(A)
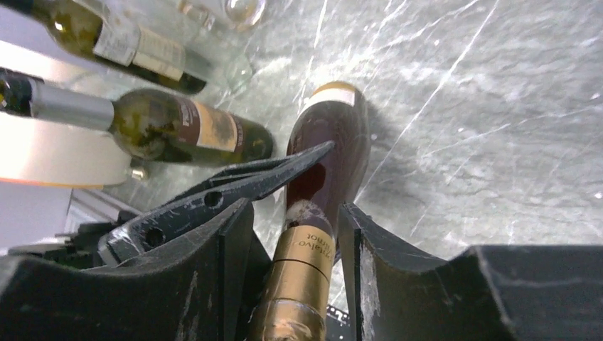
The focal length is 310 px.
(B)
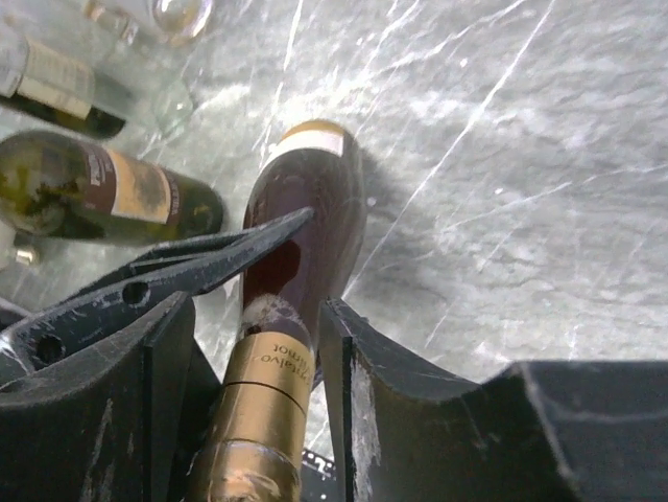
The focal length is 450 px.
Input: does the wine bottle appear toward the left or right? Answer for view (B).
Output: left
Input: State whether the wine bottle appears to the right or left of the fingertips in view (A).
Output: left
